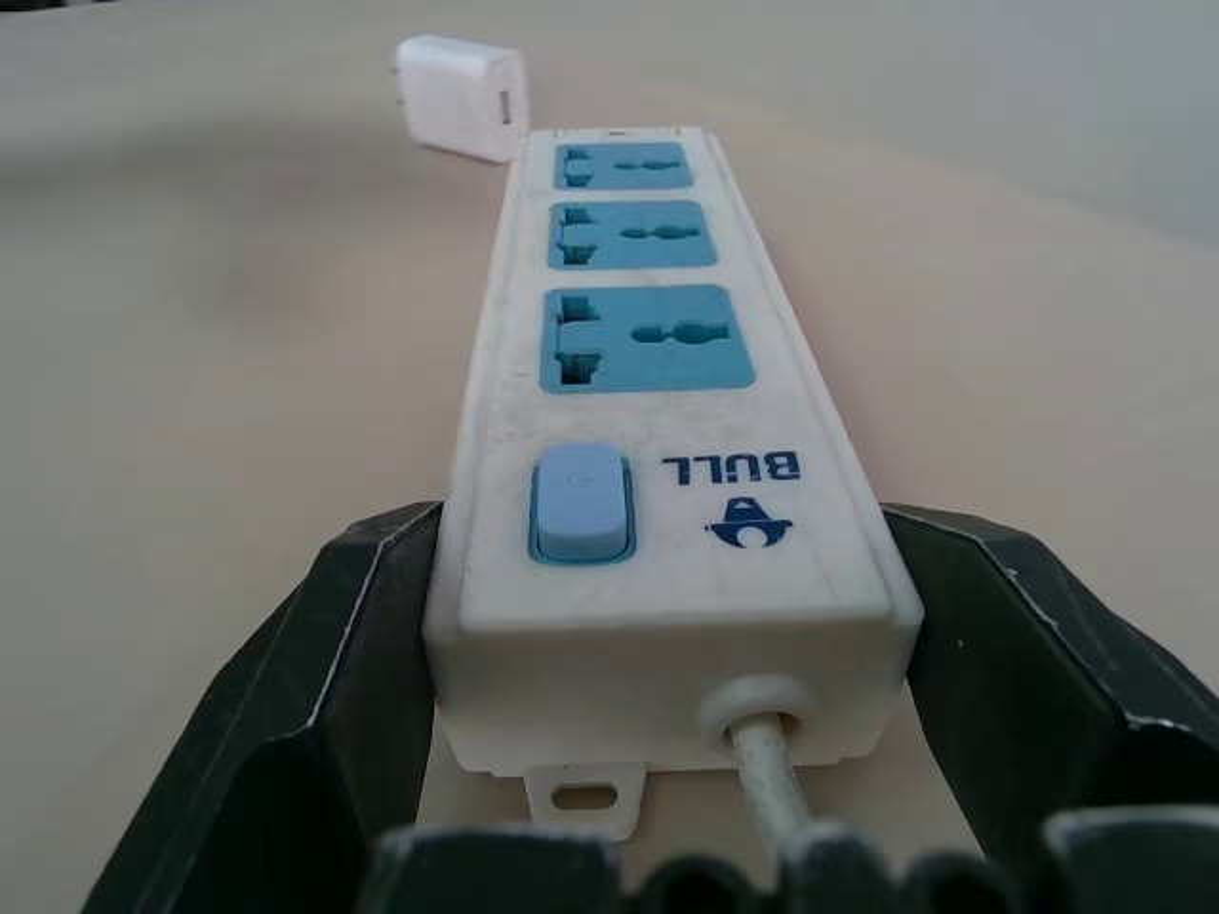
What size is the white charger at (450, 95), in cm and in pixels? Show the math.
Actual size ≈ 4.7 cm
Edge pixels: (396, 86), (527, 110)
Apparent size = √((527 - 396)² + (110 - 86)²) = 133 px
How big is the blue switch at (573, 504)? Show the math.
Actual size ≈ 1.1 cm
Edge pixels: (530, 504), (633, 504)
Apparent size = 633 - 530 = 103 px
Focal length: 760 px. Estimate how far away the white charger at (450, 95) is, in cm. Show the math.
Depth = focal length · actual size / apparent size = 760 · 4.7 / 133 = 26.9 cm
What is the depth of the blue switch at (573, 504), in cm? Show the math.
Depth = focal length · actual size / apparent size = 760 · 1.1 / 103 = 8.1 cm
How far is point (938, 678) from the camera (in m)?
0.077
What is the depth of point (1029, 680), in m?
0.064
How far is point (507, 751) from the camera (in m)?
0.089
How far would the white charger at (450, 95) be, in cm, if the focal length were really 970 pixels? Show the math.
Depth = focal length · actual size / apparent size = 970 · 4.7 / 133 = 34.3 cm
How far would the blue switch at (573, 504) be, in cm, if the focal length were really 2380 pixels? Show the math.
Depth = focal length · actual size / apparent size = 2380 · 1.1 / 103 = 25.4 cm
